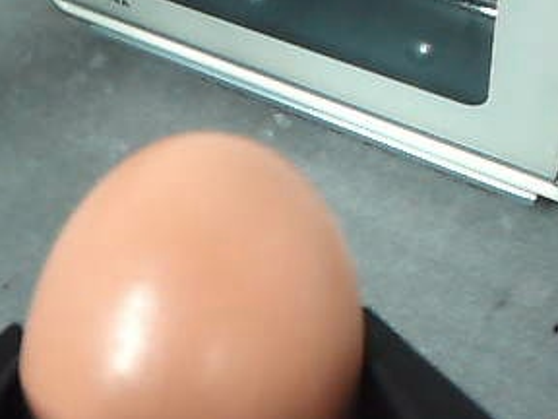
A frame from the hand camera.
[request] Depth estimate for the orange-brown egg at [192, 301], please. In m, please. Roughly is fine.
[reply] 0.09 meters.
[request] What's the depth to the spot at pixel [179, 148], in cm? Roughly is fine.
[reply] 11 centimeters.
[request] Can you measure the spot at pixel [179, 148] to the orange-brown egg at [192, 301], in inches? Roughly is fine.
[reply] 1 inch.
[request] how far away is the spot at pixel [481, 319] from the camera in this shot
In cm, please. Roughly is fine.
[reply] 41 centimeters.
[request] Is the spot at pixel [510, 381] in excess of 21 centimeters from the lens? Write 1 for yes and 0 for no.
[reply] 1
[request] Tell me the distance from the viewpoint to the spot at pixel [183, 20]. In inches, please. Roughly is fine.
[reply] 18 inches.
